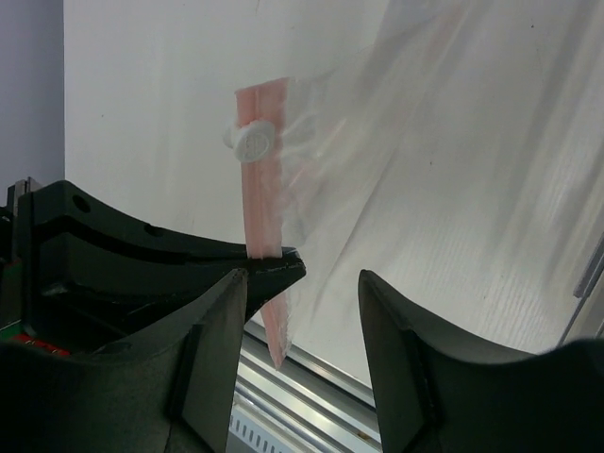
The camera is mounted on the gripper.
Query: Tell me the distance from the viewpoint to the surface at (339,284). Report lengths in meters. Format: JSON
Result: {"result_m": 0.348}
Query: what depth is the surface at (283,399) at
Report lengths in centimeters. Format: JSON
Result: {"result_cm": 41.4}
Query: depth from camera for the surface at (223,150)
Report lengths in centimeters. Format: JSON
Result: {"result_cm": 39.2}
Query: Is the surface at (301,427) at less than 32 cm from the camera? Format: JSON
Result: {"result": false}
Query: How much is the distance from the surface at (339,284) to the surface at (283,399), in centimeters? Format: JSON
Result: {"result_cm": 16.5}
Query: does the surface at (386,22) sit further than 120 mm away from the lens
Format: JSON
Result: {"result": true}
